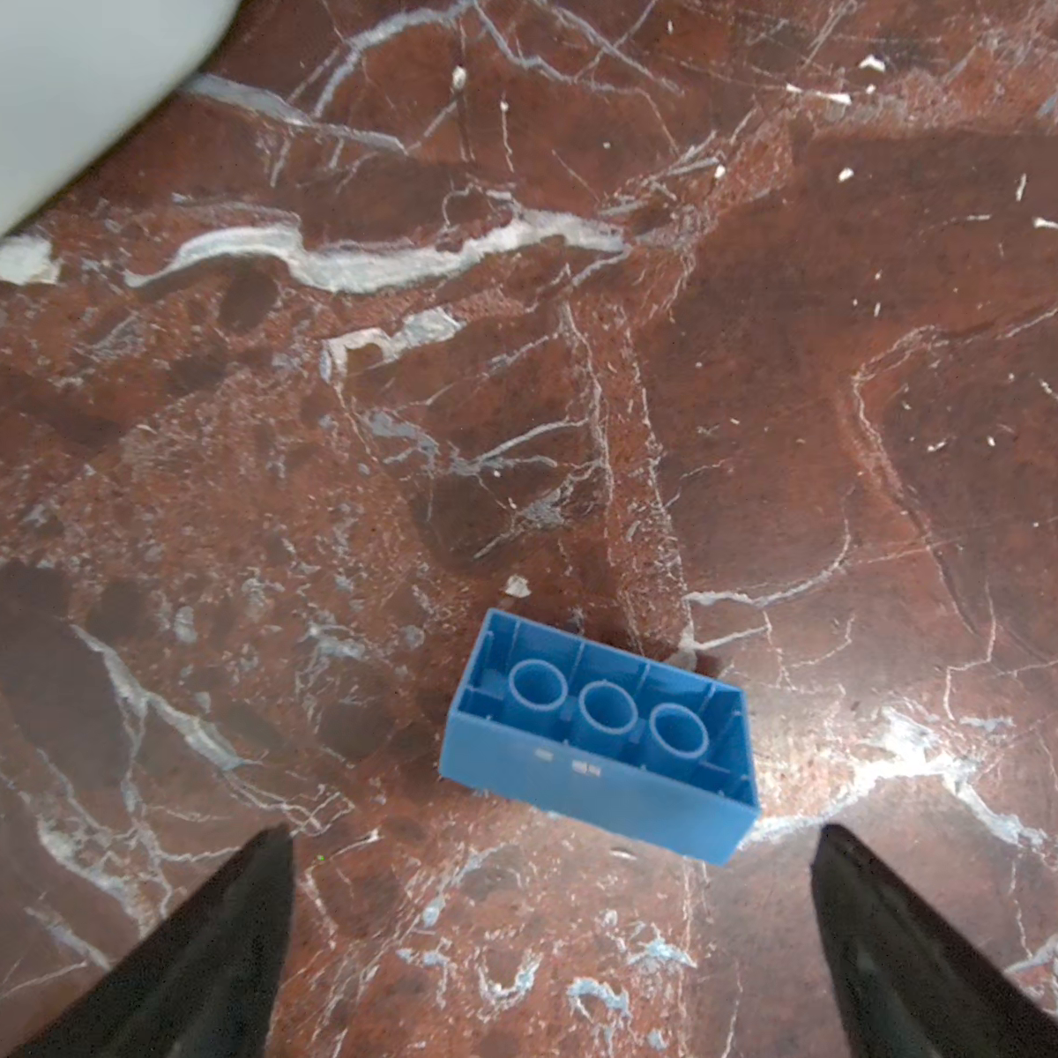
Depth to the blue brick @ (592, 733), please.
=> 12cm from the camera.
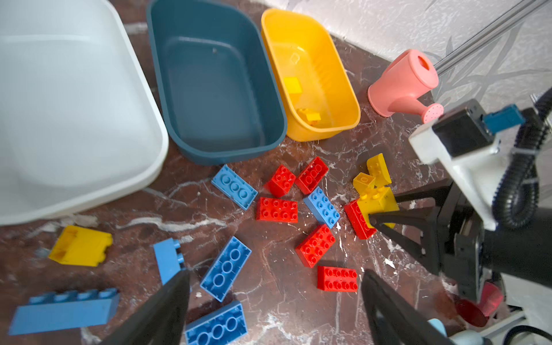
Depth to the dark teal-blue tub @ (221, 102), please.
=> 33cm from the camera.
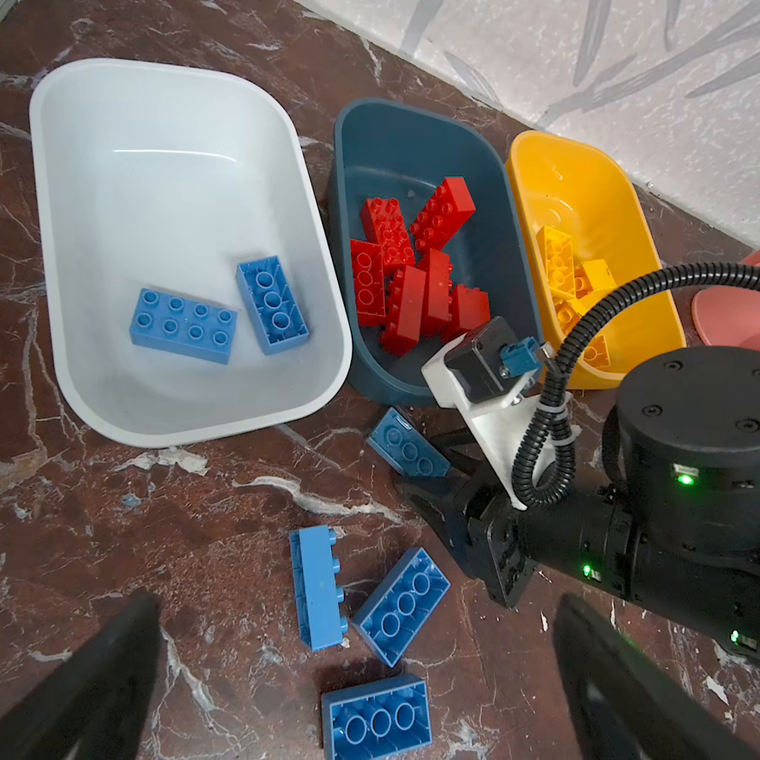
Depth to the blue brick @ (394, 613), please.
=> 28cm from the camera.
